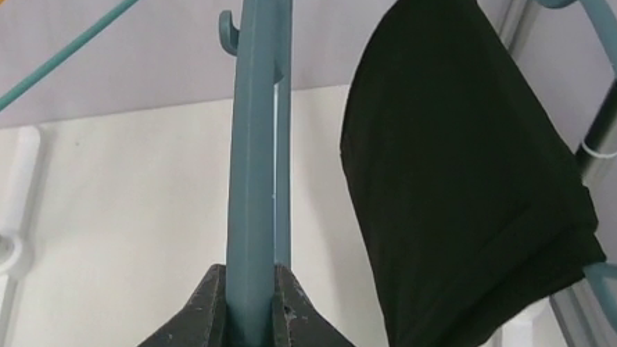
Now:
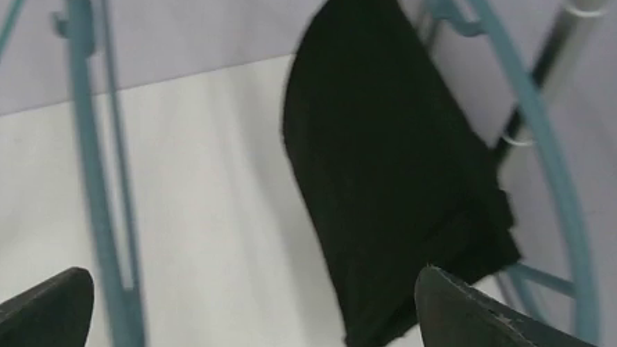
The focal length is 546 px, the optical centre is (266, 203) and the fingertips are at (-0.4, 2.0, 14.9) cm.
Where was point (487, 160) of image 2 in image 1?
[569, 157]
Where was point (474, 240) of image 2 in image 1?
[552, 238]
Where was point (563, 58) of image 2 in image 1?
out of view
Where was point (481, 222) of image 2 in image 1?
[561, 218]
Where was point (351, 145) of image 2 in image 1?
[413, 145]
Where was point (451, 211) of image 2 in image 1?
[525, 206]
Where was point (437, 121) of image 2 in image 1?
[513, 110]
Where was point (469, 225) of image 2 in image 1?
[545, 220]
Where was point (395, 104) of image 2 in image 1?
[467, 95]
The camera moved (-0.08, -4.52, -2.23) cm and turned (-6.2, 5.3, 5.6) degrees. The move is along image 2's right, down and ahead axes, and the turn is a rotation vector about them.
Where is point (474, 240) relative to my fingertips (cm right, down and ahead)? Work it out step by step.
Match in image 1: (552, 238)
Lens distortion: small
Without the rotation = (552, 238) rotated by (6.2, -5.3, -5.6) degrees = (490, 154)
Shift in y = 154 - 240 = -86 px
Pixels from centre = 154 - 203 = -49 px
Depth = (focal length * move down - pixels from centre * move ahead) / shift = (546 * (-4.52) - (-49) * (-2.23)) / (-86) = (-2467.92 - 109.27) / (-86) = -2577.19 / (-86) = 30.0 cm
Right of the camera ≈ 11.6 cm
Down from the camera ≈ 2.1 cm
Offset = (right, down, depth) - fingertips = (11.6, 2.1, 30.0) - (-0.4, 2.0, 14.9) = (12.0, 0.1, 15.1) cm
Between the fingers? no
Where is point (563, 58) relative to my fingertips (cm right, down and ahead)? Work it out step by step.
Match in image 1: out of view, so can't triangulate
Estimated depth ≈ 30.2 cm
Right of the camera ≈ 16.7 cm
Down from the camera ≈ -8.1 cm
Offset = (right, down, depth) - fingertips = (16.7, -8.1, 30.2) - (-0.4, 2.0, 14.9) = (17.1, -10.1, 15.3) cm
Between the fingers? no
